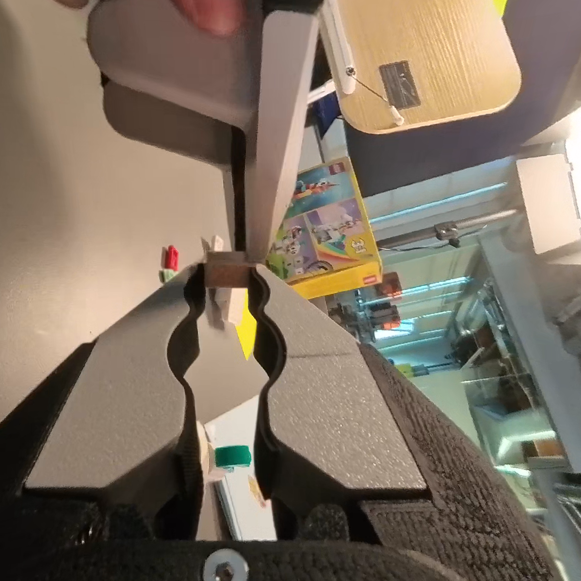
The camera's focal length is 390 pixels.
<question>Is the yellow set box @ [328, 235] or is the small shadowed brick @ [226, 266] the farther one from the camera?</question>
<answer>The yellow set box, it's more distant.</answer>
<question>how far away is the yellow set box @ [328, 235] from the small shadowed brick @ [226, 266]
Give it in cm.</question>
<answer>39.5 centimeters</answer>
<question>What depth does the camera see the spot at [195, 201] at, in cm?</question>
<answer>32.7 centimeters or so.</answer>
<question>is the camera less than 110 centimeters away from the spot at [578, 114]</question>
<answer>yes</answer>
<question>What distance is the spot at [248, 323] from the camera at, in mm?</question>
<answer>The camera is 392 millimeters from the spot at [248, 323].</answer>
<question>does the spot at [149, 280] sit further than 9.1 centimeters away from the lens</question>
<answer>yes</answer>
